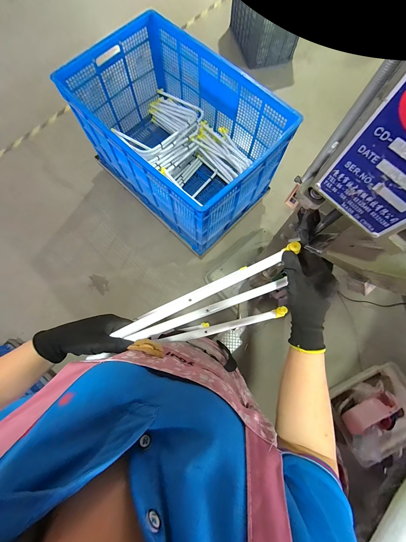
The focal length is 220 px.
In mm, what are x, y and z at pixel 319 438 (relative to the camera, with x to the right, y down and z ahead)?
(157, 225, 290)

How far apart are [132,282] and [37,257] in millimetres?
743

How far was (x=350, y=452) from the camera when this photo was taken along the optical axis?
114.3cm

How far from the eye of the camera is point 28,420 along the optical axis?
177 millimetres

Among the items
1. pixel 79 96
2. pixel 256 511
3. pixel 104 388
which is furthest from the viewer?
pixel 79 96

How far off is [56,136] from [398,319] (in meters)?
2.762

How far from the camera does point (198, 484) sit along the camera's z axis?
15.5cm

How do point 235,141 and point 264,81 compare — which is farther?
point 264,81

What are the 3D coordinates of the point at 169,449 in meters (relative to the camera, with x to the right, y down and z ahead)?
(-0.027, 0.146, 0.176)

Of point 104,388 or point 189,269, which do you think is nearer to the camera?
point 104,388

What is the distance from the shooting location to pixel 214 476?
0.160 meters

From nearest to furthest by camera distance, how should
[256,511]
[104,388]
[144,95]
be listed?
[256,511], [104,388], [144,95]

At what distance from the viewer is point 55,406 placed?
0.610ft

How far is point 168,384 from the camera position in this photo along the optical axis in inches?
8.77

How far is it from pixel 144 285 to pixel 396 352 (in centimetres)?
178.0

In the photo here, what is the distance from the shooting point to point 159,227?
147.2cm

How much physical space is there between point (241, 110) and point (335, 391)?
173.0cm

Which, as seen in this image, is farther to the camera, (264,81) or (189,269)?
(264,81)

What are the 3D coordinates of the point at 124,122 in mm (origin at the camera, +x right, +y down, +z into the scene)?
(-533, -1001, 1482)

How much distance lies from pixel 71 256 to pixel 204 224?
1.018 m

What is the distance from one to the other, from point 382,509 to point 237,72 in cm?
163.7

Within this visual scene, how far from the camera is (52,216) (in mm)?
1723

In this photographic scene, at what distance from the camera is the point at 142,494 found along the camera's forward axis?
144 mm
